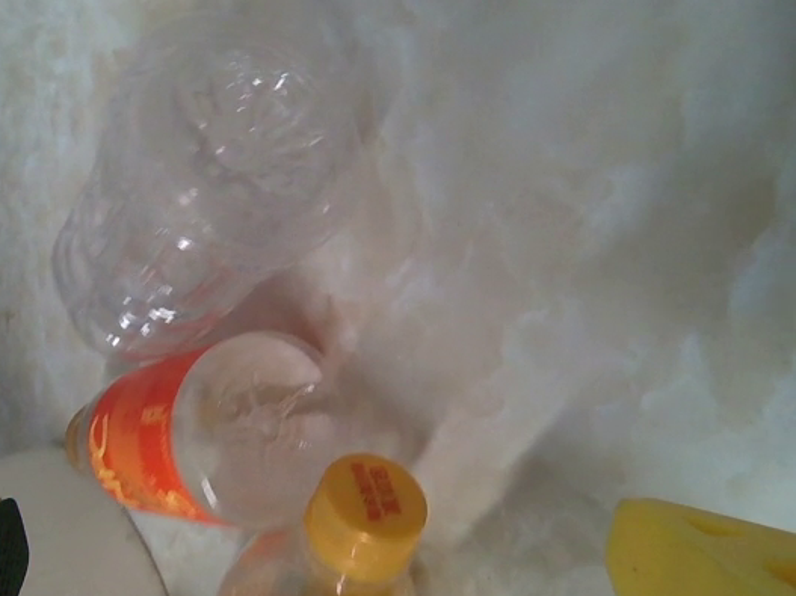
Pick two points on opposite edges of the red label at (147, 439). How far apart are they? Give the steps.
True span ≈ 4.8 cm
Edges: (141, 368), (155, 512)
Span in pixels = √((155 − 141)² + (512 − 368)²) = 145 px
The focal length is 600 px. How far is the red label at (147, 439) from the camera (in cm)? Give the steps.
Distance = focal length × true span / span in pixels = 600 × 4.8 / 145 = 19.9 cm
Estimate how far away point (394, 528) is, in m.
0.148
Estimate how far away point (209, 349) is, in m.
0.173
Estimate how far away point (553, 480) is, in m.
0.156
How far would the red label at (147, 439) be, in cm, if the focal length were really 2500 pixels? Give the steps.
Distance = focal length × true span / span in pixels = 2500 × 4.8 / 145 = 82.8 cm
